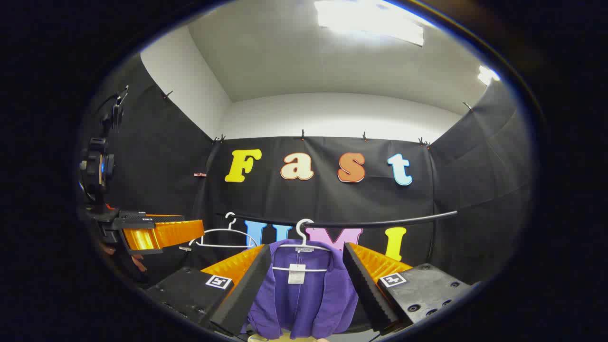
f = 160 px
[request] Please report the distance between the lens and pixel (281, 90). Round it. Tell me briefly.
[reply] Approximately 80 in.
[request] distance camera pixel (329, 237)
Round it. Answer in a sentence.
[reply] I'd estimate 32 in.
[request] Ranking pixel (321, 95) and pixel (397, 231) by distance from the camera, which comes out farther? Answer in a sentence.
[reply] Pixel (321, 95) is more distant.
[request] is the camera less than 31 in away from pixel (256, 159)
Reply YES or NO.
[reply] NO
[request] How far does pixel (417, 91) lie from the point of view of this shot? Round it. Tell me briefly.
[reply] Depth: 62 in.
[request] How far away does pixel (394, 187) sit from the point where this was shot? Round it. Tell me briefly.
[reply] 36 in or so.
